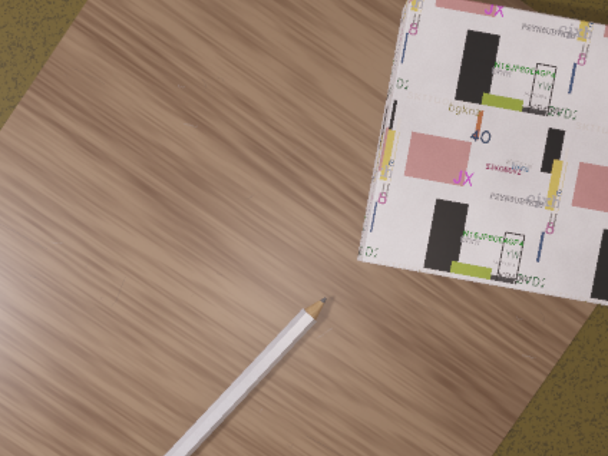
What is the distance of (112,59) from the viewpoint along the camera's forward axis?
1.291 ft

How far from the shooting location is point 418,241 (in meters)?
0.36

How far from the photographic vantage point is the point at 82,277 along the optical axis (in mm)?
391

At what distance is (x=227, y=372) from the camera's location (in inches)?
15.41

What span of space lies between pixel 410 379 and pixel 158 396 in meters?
0.13

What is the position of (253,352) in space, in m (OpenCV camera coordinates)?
(-0.026, 0.064, 0.392)

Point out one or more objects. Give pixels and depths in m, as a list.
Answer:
- pencil (234, 395): 0.382 m
- box (521, 149): 0.364 m

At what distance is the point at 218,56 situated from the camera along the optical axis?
39.4cm

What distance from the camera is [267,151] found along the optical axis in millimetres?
394

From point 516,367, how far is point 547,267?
0.202ft

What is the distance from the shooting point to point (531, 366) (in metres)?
0.39

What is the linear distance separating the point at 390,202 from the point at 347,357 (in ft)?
0.28

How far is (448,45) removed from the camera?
14.35 inches

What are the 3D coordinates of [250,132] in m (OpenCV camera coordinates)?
(-0.027, -0.049, 0.394)
